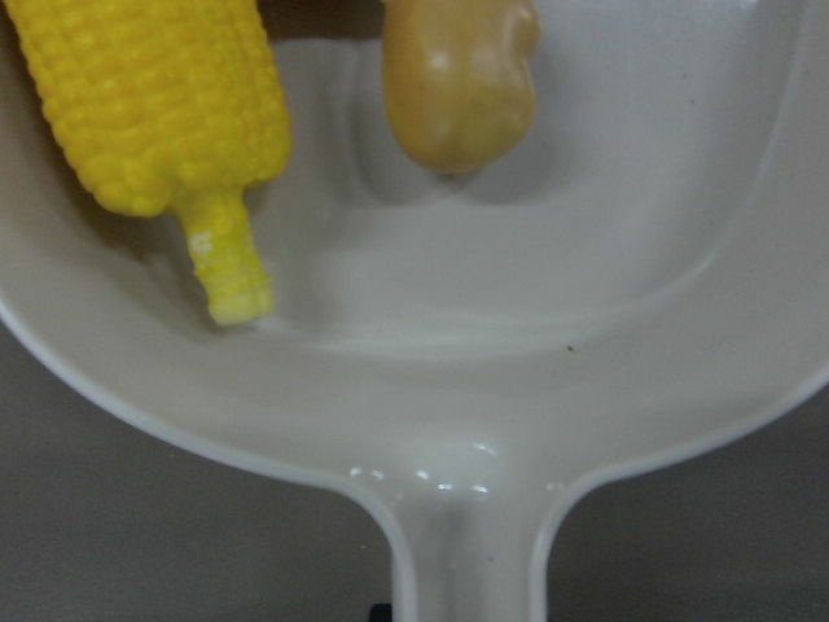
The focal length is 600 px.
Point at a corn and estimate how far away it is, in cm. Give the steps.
Position in the image: (144, 104)
Endpoints: (77, 177), (287, 107)
Apparent size = √((287 − 77)² + (177 − 107)²) = 221 px
Real size ≈ 5.2 cm
Distance = focal length × real size ÷ apparent size = 600 × 5.2 ÷ 221 = 14.1 cm
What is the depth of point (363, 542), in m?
0.19
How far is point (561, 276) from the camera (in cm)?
18.4
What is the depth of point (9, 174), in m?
0.14
